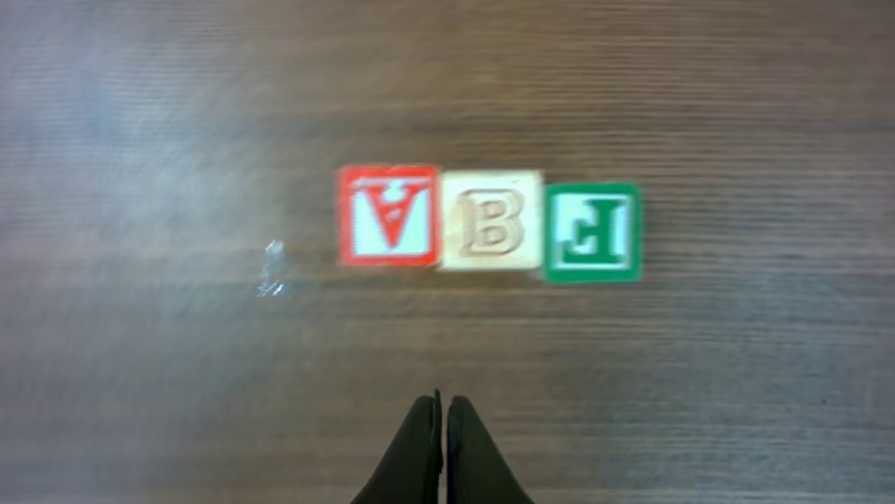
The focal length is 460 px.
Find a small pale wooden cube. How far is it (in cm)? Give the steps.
Pixel: (492, 200)
Edge pixels: (442, 220), (541, 220)
Size in the image = 541 - 442 = 99 px
Physical size ≈ 3.0 cm
Distance = focal length * physical size / size in the image = 460 * 3.0 / 99 = 13.9 cm
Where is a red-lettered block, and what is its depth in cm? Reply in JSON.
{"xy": [389, 231], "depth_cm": 13.8}
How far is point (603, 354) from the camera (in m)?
0.169
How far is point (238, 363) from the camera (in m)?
0.170
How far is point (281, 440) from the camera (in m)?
0.171
